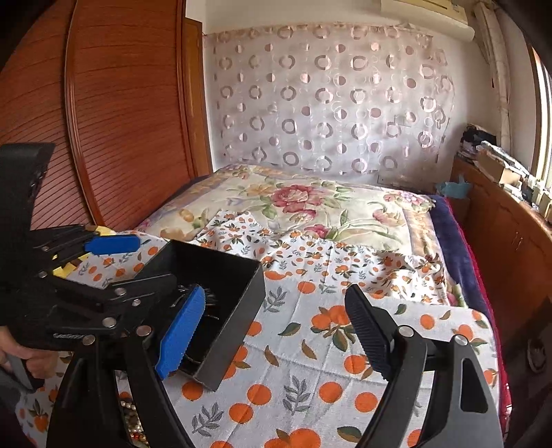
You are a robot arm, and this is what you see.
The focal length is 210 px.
the spot at pixel (116, 287) distance from lens: 101mm
the spot at pixel (348, 147) / the spot at pixel (425, 245) distance: 1319mm
measured distance the spot at pixel (125, 93) to the spot at pixel (432, 105): 2152mm
